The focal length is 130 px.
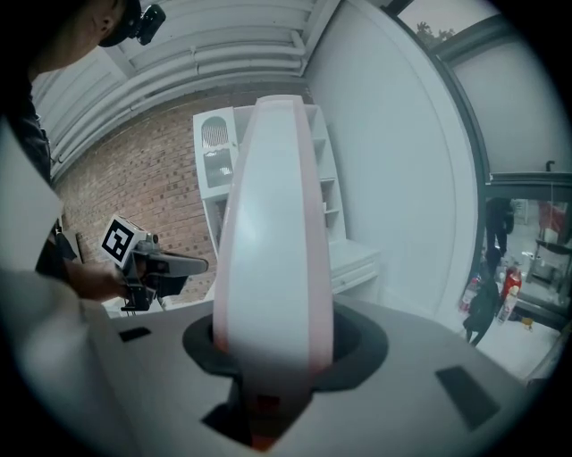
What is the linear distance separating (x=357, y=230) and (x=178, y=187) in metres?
1.654

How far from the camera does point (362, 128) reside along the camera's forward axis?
763mm

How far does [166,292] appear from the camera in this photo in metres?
0.196

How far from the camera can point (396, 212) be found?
0.708 meters

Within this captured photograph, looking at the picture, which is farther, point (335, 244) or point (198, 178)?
point (335, 244)

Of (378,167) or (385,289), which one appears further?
(385,289)

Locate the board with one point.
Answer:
(270,233)

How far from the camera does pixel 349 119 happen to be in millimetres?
839

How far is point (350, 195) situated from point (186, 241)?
1538 millimetres

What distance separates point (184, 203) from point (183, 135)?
0.677m

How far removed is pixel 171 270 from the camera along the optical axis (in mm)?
180

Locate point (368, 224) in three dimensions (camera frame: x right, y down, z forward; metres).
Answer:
(0.652, -0.020, 0.970)

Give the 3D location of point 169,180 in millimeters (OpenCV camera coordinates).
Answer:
(-1074, -426, 974)

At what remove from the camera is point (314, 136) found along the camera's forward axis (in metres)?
1.081

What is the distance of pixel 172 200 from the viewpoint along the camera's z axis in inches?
39.43

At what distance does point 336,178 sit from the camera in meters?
0.990

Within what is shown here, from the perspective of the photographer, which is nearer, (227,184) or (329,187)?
(227,184)

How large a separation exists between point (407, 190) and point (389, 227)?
0.277 metres
